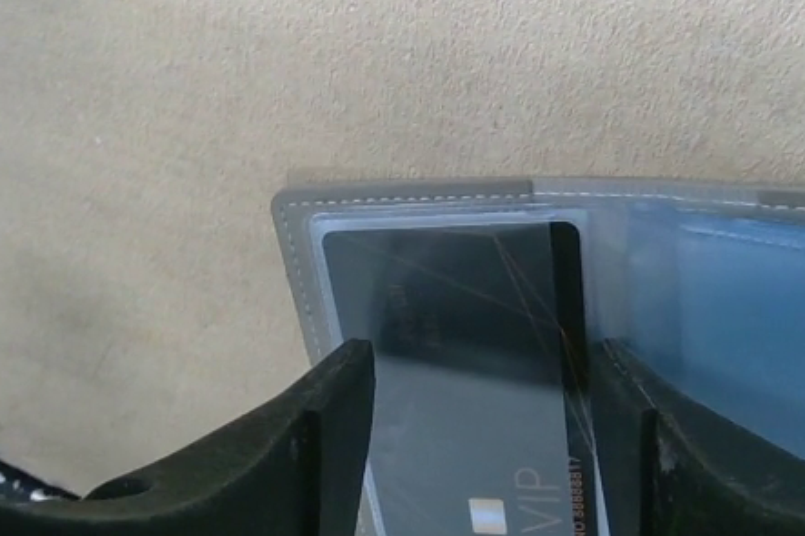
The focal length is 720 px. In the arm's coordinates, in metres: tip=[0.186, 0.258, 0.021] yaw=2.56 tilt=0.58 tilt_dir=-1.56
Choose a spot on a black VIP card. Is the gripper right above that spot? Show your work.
Black VIP card: pixel (467, 313)
Where the gripper would land: (487, 345)
Gap right in the image ≈ -0.004 m
Gap up in the image ≈ 0.007 m
Image right, in the arm's axes = (cos(yaw), sin(yaw)) = (cos(2.56), sin(2.56)) = (-0.836, 0.549)
Image up, in the arm's axes = (-sin(yaw), cos(yaw)) = (-0.549, -0.836)
Move = gap right * image right + gap up * image up = -0.004 * (-0.836, 0.549) + 0.007 * (-0.549, -0.836) = (0.000, -0.008) m
Goal = tip + move = (0.186, 0.258) + (0.000, -0.008) = (0.186, 0.250) m
Distance to move = sqrt(0.000^2 + (-0.008)^2) = 0.008 m
Lined up (within 0.02 m)? 0.008 < 0.02, so yes
